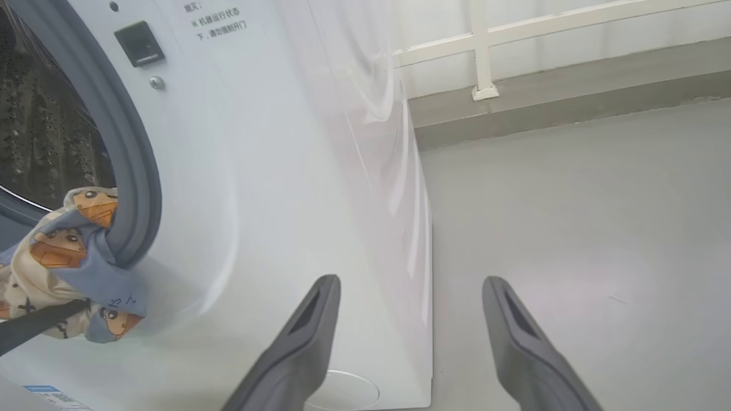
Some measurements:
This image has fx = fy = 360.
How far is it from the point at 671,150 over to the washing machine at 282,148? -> About 829 mm
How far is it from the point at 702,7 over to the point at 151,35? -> About 1212 mm
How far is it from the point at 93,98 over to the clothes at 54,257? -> About 151 mm
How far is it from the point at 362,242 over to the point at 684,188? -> About 673 mm
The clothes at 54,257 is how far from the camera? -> About 309 mm
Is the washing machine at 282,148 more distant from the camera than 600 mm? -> No
